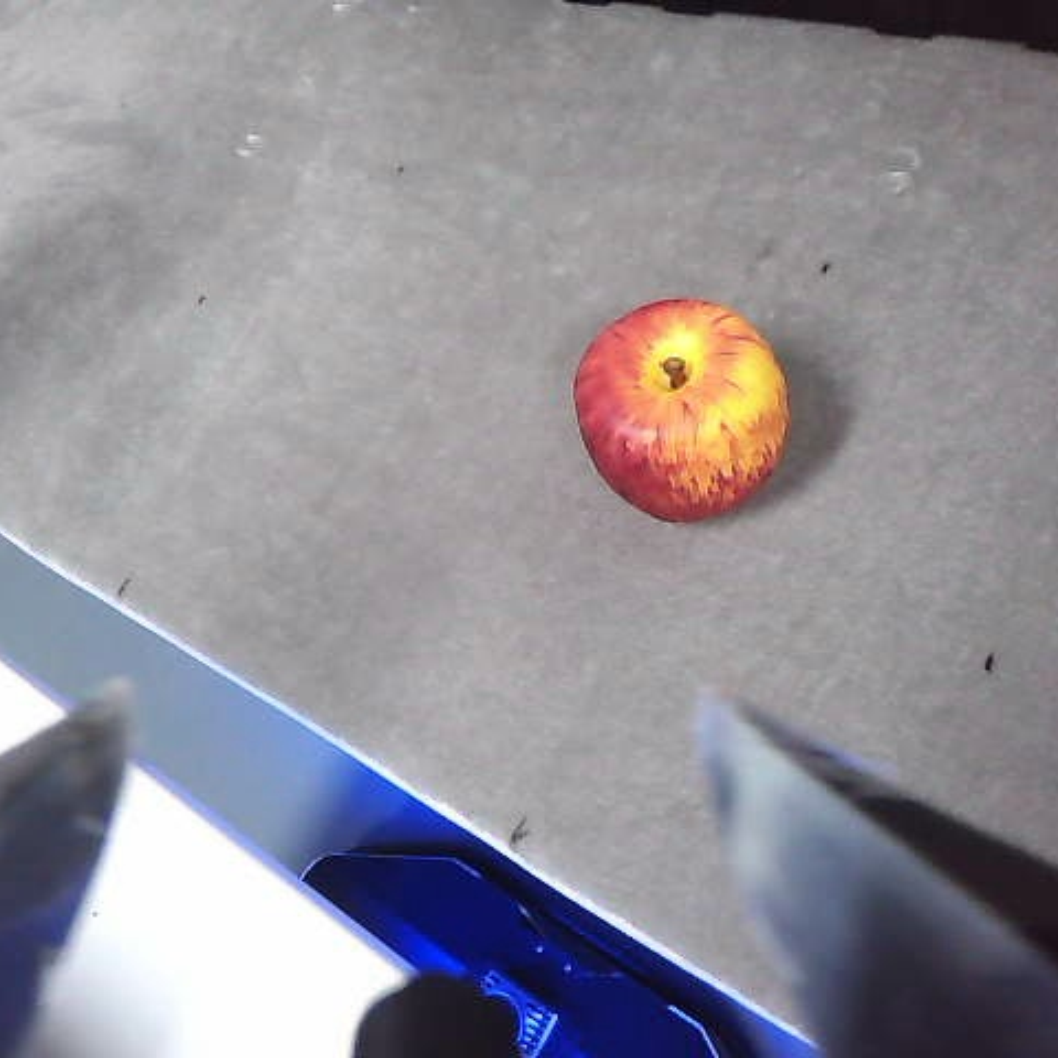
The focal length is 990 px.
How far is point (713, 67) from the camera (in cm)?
45.1
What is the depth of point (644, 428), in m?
0.32
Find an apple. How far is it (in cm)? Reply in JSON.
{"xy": [679, 384], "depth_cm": 32.9}
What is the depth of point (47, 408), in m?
0.52
